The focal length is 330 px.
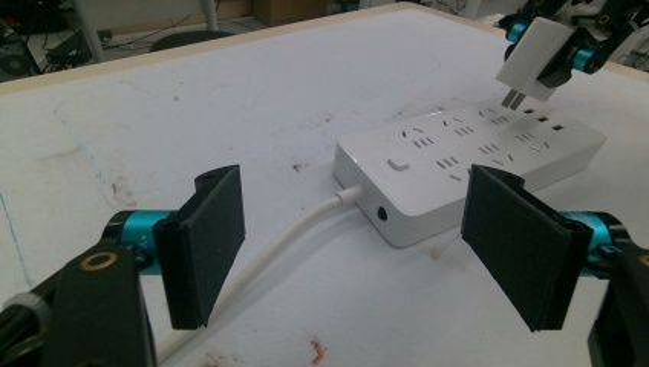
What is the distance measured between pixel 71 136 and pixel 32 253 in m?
0.119

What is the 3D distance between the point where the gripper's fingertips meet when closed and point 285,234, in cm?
9.2

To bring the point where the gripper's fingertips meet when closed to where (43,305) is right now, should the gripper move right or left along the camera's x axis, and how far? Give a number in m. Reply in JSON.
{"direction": "left", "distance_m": 0.061}

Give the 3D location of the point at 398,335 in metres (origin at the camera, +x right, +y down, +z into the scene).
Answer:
(0.037, 0.076, 0.165)

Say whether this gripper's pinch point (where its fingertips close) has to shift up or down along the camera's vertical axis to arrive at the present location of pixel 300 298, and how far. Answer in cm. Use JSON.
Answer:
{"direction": "down", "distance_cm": 5.4}

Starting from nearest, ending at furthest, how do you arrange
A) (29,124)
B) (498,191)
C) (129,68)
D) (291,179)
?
(498,191), (291,179), (29,124), (129,68)

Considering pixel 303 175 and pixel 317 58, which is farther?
pixel 317 58

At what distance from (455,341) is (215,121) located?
250mm

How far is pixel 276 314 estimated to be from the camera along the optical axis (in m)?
0.169

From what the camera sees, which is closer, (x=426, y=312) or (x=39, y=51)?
(x=426, y=312)

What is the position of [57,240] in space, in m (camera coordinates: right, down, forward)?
(-0.156, 0.033, 0.192)

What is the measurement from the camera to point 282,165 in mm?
258

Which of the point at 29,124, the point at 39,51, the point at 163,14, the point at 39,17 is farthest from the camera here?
the point at 39,17

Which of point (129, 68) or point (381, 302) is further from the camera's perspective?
point (129, 68)

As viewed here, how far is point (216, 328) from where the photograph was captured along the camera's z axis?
6.37 inches

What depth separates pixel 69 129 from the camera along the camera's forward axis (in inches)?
10.79

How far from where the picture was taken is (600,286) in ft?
0.641

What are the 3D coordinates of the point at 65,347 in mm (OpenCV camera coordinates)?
(-36, 23, 45)

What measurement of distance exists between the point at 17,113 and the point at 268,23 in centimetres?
261.0

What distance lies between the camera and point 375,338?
164 mm

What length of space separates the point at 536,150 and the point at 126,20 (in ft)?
6.231

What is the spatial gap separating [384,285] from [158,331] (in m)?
0.118

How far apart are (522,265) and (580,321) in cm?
14.4

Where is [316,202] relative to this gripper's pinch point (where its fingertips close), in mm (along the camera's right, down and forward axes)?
(-16, 6, 117)

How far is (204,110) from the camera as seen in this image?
309mm

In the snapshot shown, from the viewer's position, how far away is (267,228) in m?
0.211

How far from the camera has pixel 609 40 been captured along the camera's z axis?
0.218 metres
